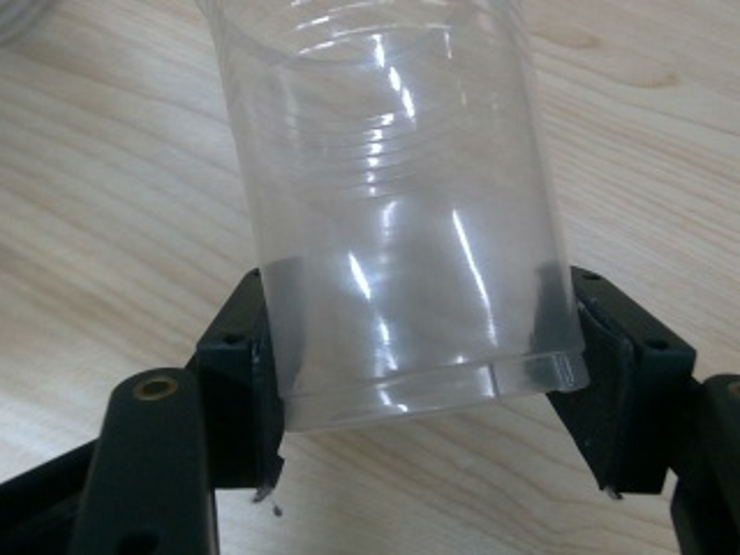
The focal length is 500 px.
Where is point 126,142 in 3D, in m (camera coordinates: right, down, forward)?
(-0.080, -0.045, 0.164)

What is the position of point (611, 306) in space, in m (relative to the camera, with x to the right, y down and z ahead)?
(0.041, 0.005, 0.085)

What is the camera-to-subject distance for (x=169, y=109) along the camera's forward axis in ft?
0.553

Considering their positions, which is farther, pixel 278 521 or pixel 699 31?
pixel 699 31

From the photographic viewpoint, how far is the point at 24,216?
154 millimetres

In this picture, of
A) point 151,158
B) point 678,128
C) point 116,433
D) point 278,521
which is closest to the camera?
point 116,433

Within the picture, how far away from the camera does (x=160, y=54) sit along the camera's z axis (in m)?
0.173

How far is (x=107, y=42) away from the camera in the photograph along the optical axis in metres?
0.173

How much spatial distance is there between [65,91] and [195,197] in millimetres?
59

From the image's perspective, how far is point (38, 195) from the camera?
157 millimetres

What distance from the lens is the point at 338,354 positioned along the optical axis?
7.5 cm

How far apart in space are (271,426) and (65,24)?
172mm

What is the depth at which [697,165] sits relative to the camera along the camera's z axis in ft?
0.602

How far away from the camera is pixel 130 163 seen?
0.162 meters

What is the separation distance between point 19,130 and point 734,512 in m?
0.201

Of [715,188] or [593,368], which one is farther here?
[715,188]

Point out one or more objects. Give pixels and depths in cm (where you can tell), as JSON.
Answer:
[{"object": "wooden table", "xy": [54, 232], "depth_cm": 15.4}, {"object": "clear plastic cup", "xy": [405, 209]}]

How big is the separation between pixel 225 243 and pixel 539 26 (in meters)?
0.144
